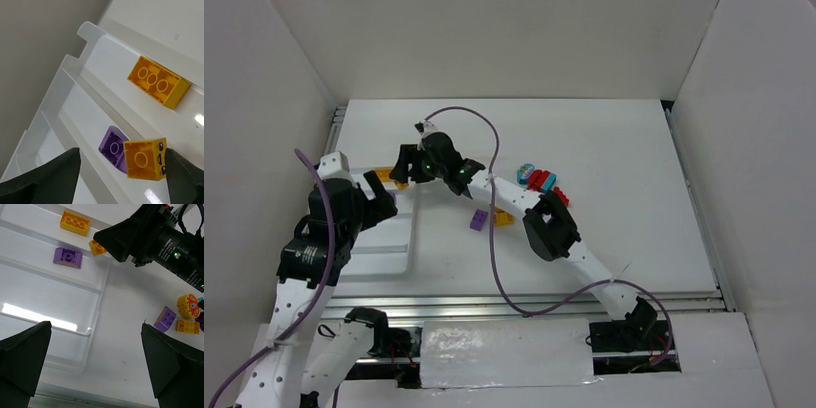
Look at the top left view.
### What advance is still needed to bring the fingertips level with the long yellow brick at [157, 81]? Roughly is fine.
9 centimetres

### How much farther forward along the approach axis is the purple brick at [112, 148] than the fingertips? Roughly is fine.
5 centimetres

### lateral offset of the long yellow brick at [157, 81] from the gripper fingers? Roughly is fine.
3 centimetres to the right

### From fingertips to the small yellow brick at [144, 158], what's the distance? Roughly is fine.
3 centimetres

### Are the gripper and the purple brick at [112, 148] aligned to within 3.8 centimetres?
no

